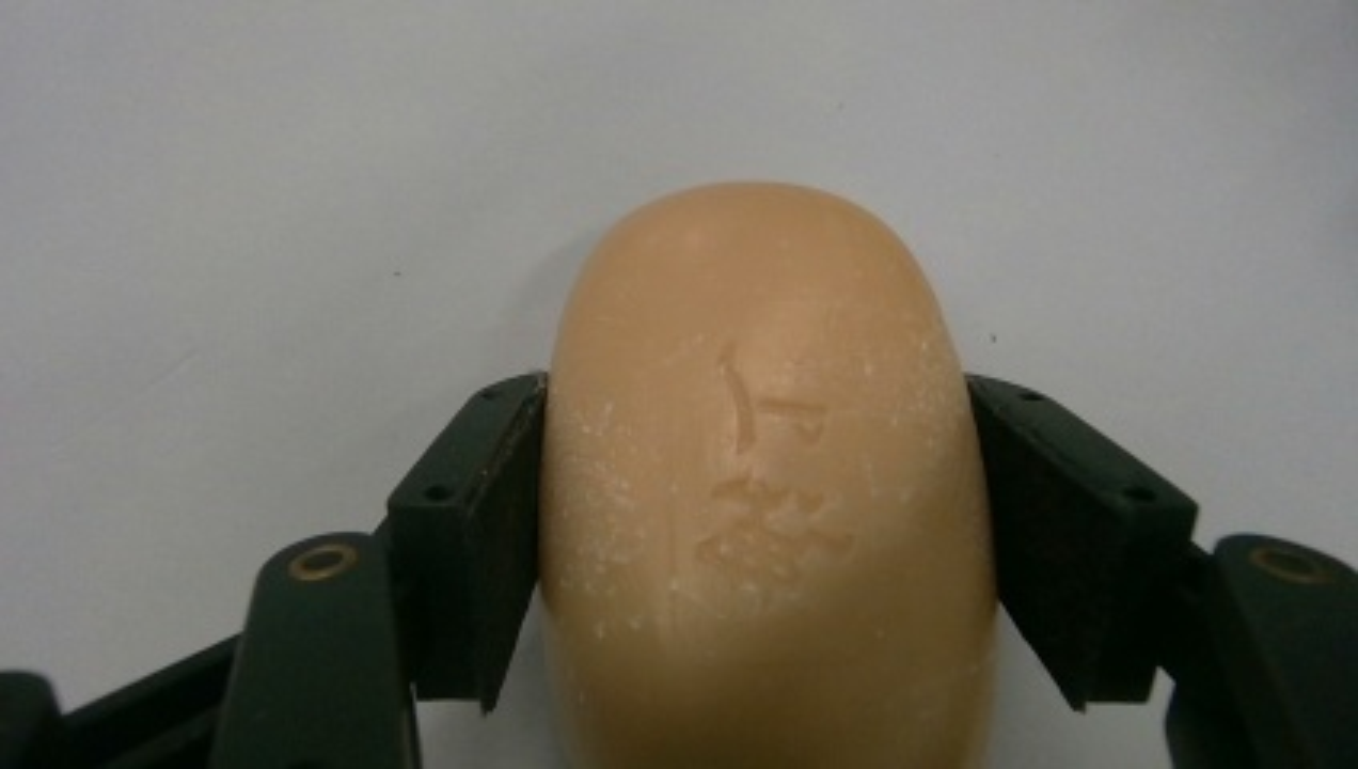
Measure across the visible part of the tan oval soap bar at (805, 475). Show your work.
Real size ≈ 5.1 cm
Edges: (546, 475), (981, 475)
Size in pixels = 981 - 546 = 435 px
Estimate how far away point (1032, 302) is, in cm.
12.3
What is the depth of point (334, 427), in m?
0.115
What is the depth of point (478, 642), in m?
0.068
